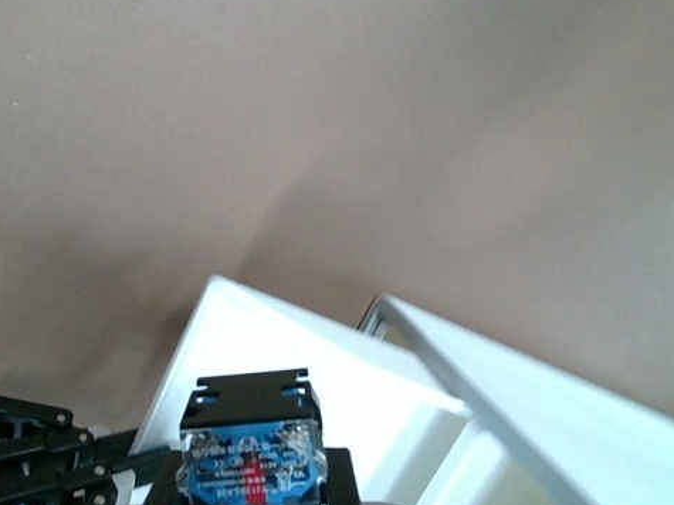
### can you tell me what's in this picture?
a close view of black robot parts and a boxy blue and black motor in front of a white box-like thing with a grey-edged panel, against a plain beige-brown surface.

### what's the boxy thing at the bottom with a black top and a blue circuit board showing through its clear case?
looks like a servo motor

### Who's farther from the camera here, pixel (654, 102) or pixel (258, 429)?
pixel (654, 102)

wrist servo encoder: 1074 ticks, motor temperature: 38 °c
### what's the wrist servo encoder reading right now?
1074 ticks

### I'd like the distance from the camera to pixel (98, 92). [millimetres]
329

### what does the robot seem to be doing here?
hard to say, maybe reaching toward the white box-like thing

